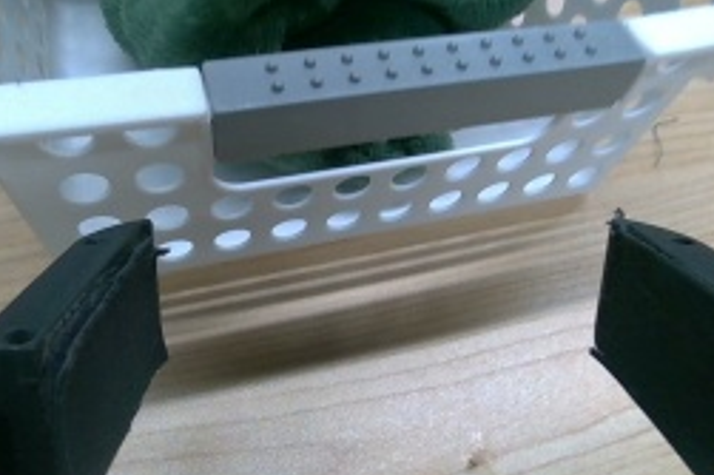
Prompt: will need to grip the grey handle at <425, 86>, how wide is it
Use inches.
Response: about 0.6 inches

